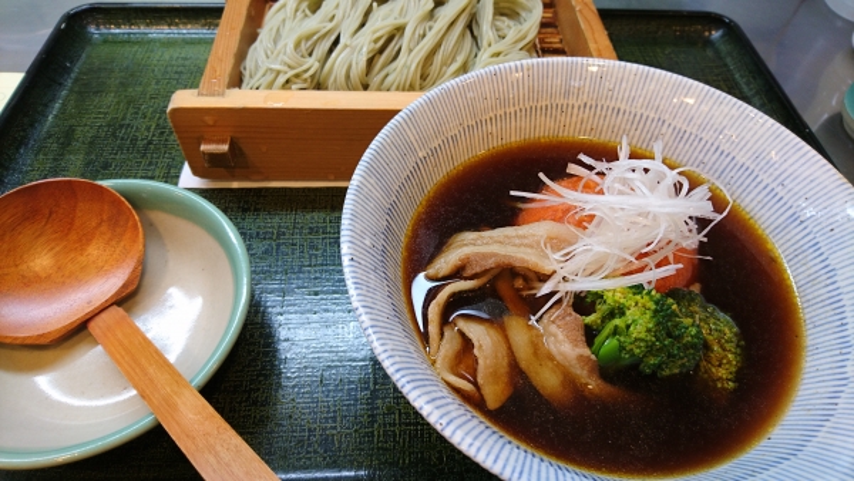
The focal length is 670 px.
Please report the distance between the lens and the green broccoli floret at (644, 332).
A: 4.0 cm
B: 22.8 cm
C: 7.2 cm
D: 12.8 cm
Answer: B: 22.8 cm
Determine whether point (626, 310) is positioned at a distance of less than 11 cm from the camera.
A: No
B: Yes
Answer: A: No
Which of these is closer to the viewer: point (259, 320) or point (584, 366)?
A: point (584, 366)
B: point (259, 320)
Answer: A: point (584, 366)
